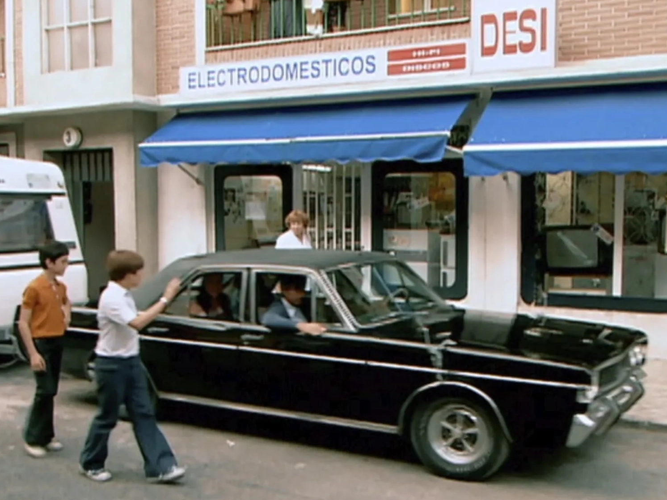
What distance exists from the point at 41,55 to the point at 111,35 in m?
1.47

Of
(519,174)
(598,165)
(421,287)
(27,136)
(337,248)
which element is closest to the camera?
(421,287)

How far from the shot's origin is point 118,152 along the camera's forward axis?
12.4 m

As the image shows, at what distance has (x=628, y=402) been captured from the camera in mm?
5517

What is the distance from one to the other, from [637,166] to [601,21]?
2.08 metres

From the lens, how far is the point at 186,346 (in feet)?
20.5

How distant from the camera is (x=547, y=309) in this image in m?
9.64

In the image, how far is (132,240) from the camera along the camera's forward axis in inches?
479

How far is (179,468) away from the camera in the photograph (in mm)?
5125

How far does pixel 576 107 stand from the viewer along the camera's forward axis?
8.77 m

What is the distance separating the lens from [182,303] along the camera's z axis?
21.1 feet

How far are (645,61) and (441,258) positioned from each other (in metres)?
3.58

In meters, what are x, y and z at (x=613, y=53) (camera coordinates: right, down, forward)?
(3.25, -2.28, 8.86)

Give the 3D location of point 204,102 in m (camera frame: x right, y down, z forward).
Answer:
(-1.92, -2.22, 11.48)

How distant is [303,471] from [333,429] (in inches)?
37.0

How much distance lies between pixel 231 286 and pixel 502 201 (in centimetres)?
472

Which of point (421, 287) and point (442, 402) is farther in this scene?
point (421, 287)

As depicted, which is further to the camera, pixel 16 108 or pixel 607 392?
pixel 16 108

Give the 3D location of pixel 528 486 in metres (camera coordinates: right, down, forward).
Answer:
(1.30, 1.58, 5.13)

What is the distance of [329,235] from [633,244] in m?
4.27

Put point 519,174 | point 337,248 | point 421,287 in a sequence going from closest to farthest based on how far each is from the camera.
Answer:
point 421,287, point 519,174, point 337,248

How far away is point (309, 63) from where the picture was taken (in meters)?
10.6

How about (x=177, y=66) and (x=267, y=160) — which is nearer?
(x=267, y=160)
